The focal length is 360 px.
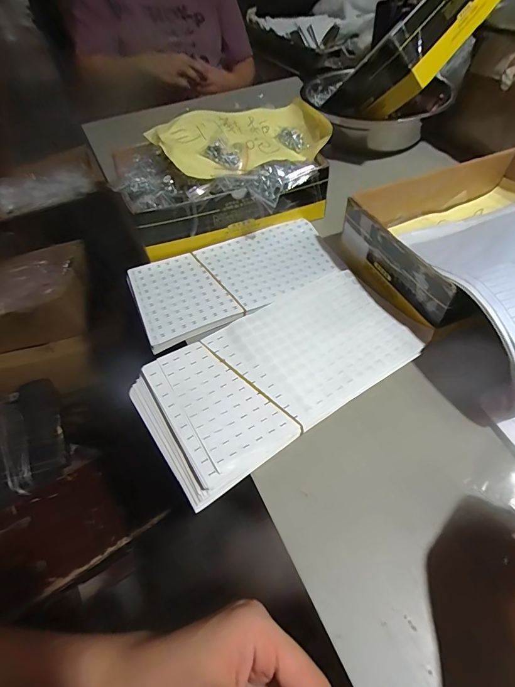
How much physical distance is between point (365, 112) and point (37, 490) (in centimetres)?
78.4

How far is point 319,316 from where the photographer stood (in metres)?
0.365

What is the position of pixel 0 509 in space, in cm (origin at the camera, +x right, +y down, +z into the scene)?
(-41.1, 26.5, 57.2)

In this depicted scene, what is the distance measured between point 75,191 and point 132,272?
86.3 centimetres

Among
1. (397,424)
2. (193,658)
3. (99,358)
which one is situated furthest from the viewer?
(99,358)

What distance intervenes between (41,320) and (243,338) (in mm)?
778

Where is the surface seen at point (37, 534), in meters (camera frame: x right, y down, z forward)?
(-0.334, 0.290, 0.543)

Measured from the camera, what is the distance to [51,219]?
927 millimetres

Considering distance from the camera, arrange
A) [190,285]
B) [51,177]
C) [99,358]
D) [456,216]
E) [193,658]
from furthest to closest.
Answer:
[51,177]
[99,358]
[456,216]
[190,285]
[193,658]

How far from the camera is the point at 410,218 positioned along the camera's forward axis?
459 millimetres

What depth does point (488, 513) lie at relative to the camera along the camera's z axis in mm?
257

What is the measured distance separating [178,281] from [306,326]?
165 mm

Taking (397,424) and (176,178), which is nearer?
(397,424)

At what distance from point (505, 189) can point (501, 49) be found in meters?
0.202

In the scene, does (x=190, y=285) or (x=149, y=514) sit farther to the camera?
(x=149, y=514)

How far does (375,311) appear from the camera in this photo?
1.206 ft

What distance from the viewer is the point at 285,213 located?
0.470m

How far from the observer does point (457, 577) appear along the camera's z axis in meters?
0.238

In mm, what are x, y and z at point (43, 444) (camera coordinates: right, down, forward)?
(-365, 173, 611)

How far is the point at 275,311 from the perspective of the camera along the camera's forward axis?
36.8 cm

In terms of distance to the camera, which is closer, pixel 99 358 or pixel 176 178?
pixel 176 178

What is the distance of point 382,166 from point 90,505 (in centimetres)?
71.8

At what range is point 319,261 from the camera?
434 mm
